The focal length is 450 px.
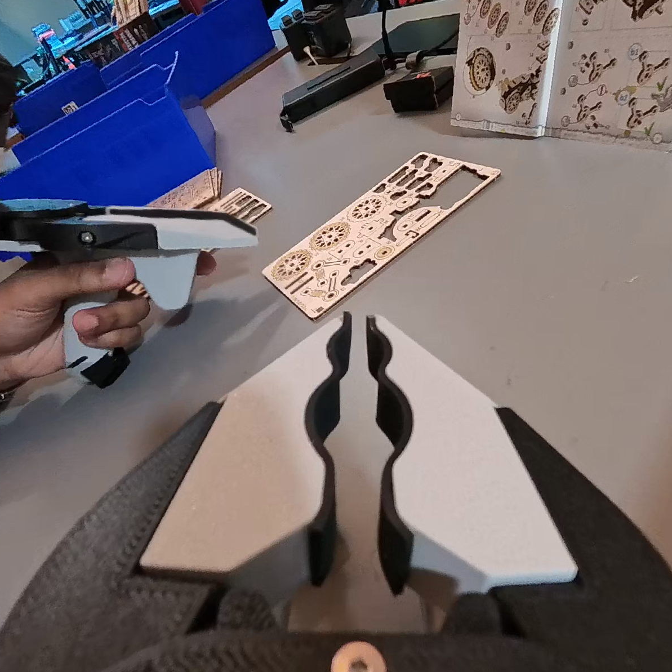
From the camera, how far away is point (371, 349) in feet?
0.422

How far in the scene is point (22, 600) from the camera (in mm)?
62

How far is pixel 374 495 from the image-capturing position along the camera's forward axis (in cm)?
18.8

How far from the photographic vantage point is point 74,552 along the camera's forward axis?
67 mm

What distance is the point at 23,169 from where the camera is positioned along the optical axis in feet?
1.714

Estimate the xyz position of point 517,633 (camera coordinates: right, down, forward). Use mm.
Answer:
(24, 39, 55)

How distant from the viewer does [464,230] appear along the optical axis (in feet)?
0.946

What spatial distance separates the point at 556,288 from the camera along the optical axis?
224mm

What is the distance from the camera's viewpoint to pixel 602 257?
224mm

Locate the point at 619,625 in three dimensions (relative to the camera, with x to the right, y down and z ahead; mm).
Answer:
(37, 37, 54)

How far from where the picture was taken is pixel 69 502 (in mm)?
271

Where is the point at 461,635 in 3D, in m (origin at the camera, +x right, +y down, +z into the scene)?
(0.016, 0.037, 0.053)
